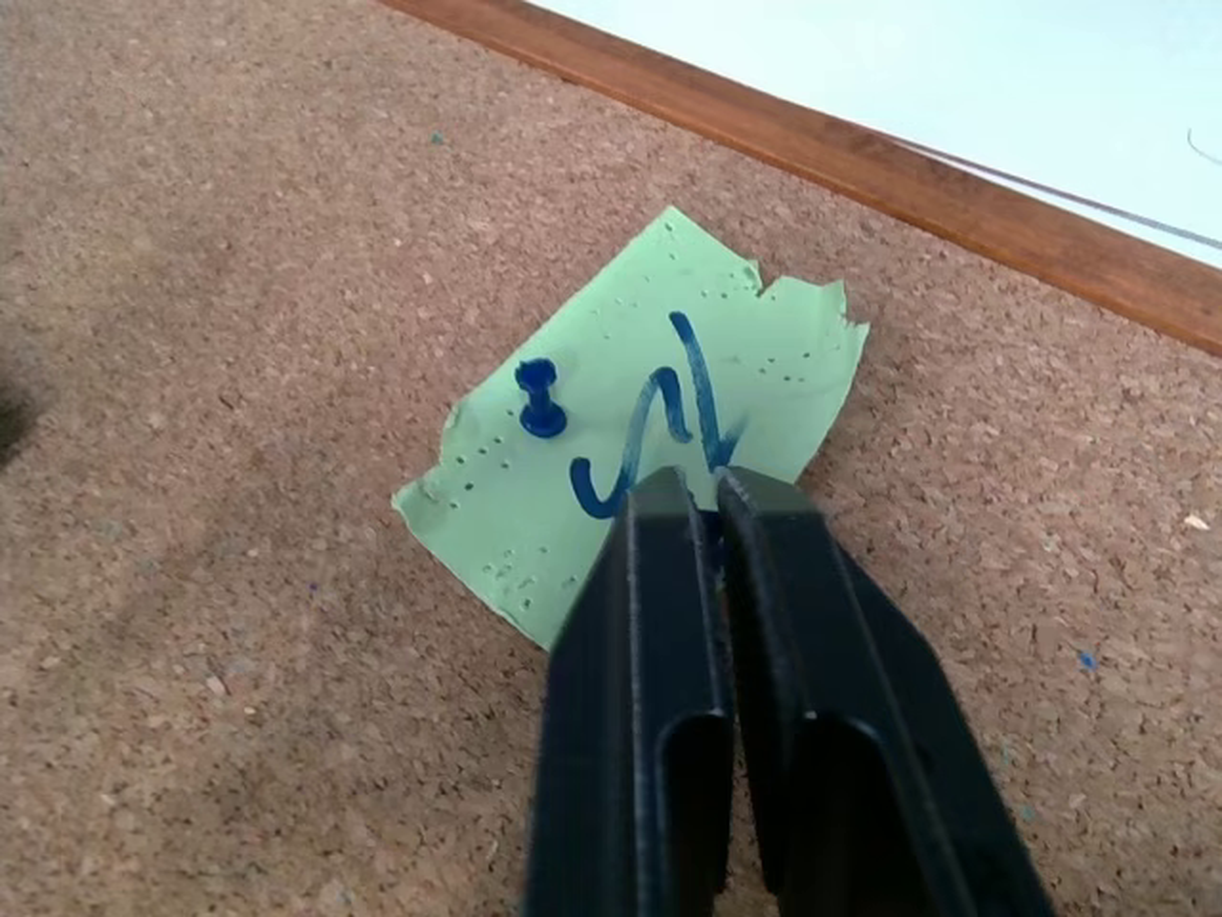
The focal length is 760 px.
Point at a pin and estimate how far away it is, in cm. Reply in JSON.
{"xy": [545, 421], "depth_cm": 12.1}
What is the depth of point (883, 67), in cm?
18.9
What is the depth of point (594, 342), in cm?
13.2
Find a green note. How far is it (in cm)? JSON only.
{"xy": [499, 514], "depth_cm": 11.5}
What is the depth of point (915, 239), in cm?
14.5
